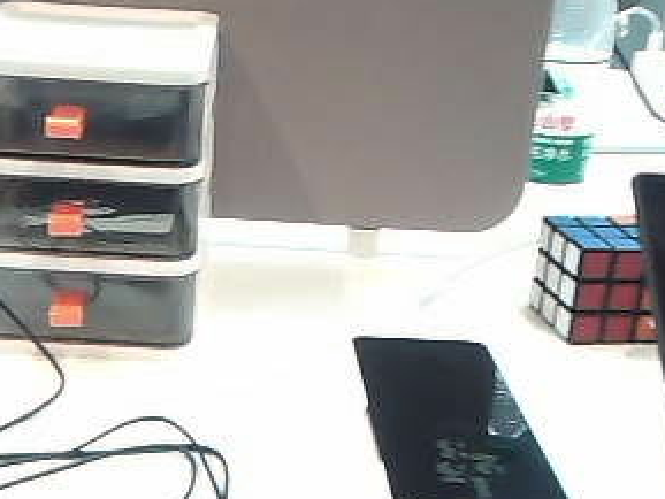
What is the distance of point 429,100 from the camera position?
0.690m

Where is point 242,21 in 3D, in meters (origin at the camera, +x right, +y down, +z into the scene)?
(-0.056, -0.143, 0.654)

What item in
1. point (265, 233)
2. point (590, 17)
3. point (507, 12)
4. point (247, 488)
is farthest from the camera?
point (590, 17)

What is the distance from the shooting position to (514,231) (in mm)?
799

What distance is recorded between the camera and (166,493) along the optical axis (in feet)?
1.439

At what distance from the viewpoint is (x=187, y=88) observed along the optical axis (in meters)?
0.511

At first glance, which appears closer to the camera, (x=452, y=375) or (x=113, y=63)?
(x=113, y=63)

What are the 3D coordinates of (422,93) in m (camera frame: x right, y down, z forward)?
(0.058, -0.102, 0.688)

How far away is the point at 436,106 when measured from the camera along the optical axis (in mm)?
693

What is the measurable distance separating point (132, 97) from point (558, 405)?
0.267m

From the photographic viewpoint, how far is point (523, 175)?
721 mm

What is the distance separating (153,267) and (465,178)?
264 millimetres

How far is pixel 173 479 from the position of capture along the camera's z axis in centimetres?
44.9

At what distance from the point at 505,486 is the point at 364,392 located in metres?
0.096

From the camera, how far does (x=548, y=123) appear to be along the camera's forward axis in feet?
2.807

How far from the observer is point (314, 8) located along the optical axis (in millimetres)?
657

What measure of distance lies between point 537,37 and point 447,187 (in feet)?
0.366

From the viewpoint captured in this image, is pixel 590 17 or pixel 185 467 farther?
pixel 590 17

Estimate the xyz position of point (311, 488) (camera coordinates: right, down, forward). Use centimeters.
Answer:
(-0.9, 10.4, 45.5)

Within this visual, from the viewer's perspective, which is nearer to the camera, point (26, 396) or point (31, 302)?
point (26, 396)

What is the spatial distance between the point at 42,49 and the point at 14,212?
3.30 inches

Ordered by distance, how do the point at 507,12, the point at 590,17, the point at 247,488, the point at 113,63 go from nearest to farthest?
1. the point at 247,488
2. the point at 113,63
3. the point at 507,12
4. the point at 590,17

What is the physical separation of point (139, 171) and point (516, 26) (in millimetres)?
287
